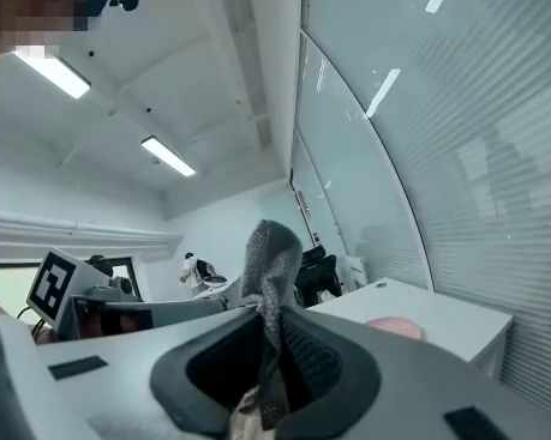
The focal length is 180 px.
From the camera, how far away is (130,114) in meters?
1.671

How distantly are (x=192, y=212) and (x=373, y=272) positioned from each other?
3.718m

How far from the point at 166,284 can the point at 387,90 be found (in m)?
4.286

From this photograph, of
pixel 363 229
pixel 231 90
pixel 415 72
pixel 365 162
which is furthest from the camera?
pixel 231 90

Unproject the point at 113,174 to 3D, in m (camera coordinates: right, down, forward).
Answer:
(-2.942, -0.819, 2.579)

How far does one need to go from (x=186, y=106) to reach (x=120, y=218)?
2208 mm

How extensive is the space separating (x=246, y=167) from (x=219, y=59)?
2.347 metres

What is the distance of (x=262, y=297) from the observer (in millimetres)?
99

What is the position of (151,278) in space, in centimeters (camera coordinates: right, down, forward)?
(-237.2, 114.3, 300.8)

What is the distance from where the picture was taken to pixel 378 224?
986 mm

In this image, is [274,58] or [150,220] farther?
[150,220]

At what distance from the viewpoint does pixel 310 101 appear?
4.215 ft

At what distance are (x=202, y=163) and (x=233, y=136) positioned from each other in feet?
3.265

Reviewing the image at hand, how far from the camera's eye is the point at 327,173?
1550mm

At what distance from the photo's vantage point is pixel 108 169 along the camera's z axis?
2.436 metres

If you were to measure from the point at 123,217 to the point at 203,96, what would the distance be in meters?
2.460

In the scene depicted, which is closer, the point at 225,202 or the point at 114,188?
the point at 114,188

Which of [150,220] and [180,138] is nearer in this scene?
[180,138]

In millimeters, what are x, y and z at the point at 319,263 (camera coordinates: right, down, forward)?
(424, 414, 1688)

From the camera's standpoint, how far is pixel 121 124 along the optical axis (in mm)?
1827

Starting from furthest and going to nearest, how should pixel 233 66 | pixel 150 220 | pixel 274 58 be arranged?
pixel 150 220, pixel 233 66, pixel 274 58

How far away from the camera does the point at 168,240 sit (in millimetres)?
3591

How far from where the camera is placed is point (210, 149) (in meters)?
3.357
